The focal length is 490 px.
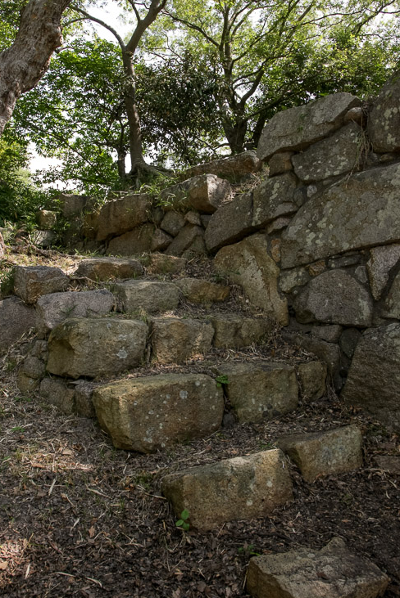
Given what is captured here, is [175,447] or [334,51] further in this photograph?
[334,51]

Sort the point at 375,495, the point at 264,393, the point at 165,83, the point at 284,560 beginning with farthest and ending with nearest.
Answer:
the point at 165,83 → the point at 264,393 → the point at 375,495 → the point at 284,560

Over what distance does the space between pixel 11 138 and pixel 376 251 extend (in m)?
8.37

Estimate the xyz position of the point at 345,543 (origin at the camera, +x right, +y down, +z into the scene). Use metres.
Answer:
(0.62, 1.04, 2.22)

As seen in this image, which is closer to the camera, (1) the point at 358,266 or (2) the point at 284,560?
(2) the point at 284,560

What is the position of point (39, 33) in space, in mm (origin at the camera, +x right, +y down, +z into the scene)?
(-1551, -2566, 4547)

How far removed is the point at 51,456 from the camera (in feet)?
8.65

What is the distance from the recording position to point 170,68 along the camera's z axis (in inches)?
314

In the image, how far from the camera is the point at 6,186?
6860 millimetres

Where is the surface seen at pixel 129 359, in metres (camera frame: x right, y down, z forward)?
(-0.43, 0.37, 3.09)

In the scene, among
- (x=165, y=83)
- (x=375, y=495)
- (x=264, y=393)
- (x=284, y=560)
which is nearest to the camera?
(x=284, y=560)

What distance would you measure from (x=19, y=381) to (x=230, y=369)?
1.37 metres

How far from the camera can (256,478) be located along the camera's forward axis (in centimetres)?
240

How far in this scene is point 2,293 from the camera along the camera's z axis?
151 inches

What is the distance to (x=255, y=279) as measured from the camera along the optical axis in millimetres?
3778

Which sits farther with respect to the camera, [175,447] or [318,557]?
[175,447]

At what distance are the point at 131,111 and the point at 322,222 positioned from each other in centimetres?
533

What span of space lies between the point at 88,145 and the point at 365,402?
778 centimetres

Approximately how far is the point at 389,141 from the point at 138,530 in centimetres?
259

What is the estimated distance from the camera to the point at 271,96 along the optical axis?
820 cm

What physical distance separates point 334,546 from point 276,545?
239mm

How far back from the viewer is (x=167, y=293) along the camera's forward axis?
11.9ft

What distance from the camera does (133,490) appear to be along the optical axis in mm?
2456
